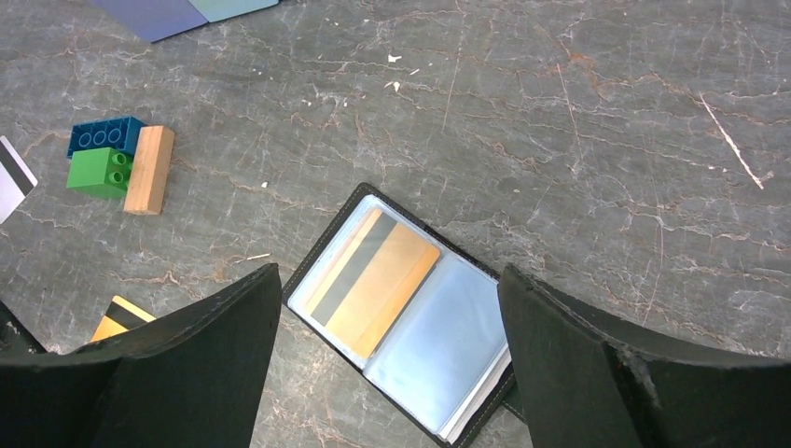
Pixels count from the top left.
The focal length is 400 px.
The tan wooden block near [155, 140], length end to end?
Best guess, 7.7 centimeters.

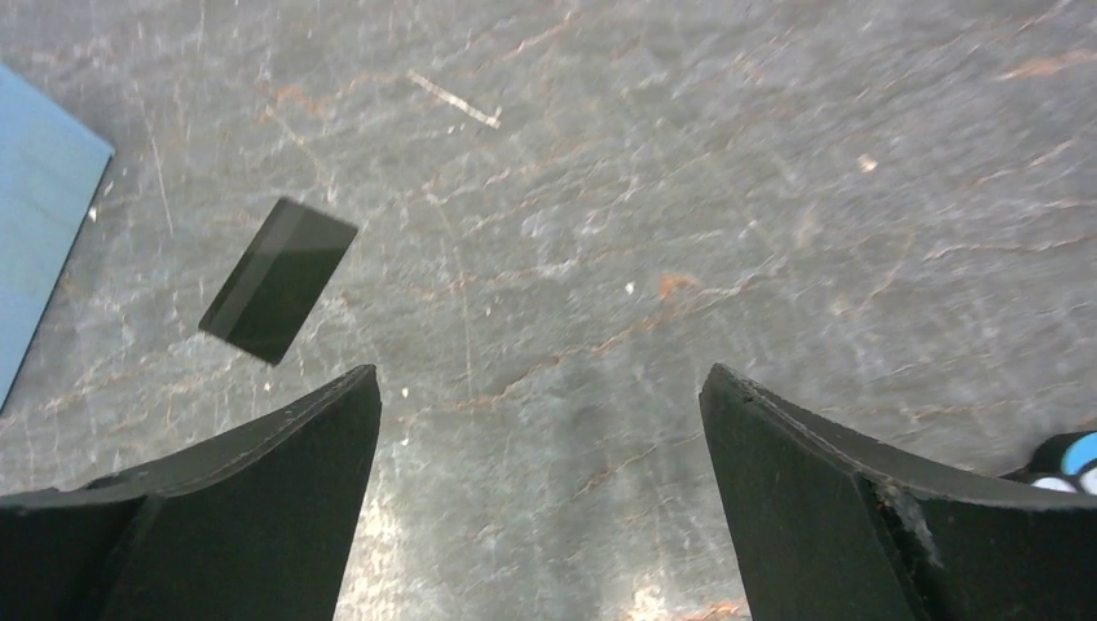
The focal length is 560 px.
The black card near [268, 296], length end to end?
Best guess, 8.4 centimeters.

